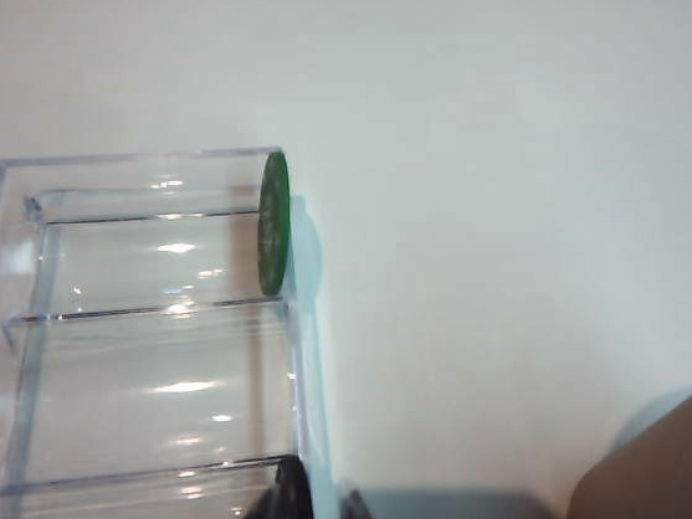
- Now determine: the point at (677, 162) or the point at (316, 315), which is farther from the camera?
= point at (677, 162)
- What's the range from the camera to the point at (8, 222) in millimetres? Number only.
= 175
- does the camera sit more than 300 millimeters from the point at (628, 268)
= no
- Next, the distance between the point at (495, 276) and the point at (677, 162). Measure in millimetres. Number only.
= 89
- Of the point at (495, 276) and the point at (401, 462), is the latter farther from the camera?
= no
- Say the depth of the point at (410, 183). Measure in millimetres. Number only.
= 192
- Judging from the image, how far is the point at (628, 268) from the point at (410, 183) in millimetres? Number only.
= 75
